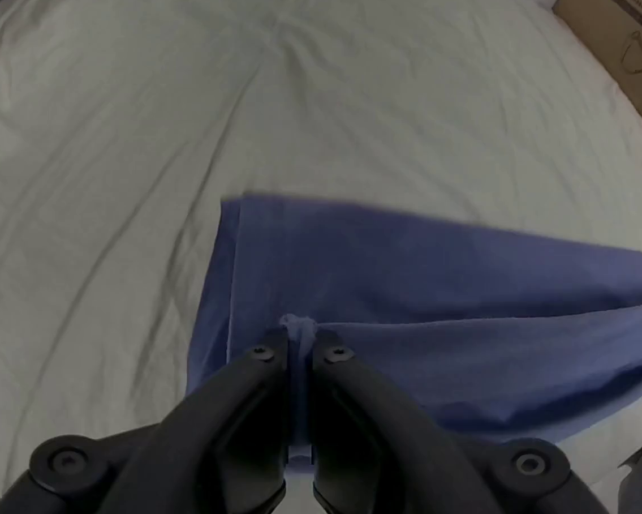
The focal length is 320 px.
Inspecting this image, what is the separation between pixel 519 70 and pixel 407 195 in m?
0.351

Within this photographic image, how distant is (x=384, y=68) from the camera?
279 mm

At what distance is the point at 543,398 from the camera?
0.565ft

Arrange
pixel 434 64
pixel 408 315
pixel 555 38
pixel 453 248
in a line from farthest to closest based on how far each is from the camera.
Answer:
pixel 555 38 → pixel 434 64 → pixel 453 248 → pixel 408 315

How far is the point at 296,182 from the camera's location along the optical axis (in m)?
0.204

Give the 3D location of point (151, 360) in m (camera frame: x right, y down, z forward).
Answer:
(-0.086, 0.057, 0.148)

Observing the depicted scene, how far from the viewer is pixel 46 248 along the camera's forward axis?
0.151 m

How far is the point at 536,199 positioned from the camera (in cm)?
25.1

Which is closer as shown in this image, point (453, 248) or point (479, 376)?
point (479, 376)

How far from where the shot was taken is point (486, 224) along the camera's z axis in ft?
0.737

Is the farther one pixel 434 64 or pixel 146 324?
pixel 434 64

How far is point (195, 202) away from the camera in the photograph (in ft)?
0.607

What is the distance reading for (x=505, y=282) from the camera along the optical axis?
20.4 cm

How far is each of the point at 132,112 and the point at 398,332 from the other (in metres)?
0.242

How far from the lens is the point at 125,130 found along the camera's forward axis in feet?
0.635

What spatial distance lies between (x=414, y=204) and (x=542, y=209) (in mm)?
141

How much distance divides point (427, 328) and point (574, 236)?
7.91 inches

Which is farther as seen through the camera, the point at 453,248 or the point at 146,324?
the point at 453,248

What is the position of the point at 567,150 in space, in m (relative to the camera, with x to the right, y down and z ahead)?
(0.304, -0.112, 0.303)

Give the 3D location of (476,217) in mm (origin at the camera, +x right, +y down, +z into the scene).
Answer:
(118, -26, 225)

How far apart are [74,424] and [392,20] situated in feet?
1.651

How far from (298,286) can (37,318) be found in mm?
155

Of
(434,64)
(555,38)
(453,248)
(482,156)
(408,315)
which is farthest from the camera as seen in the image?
(555,38)
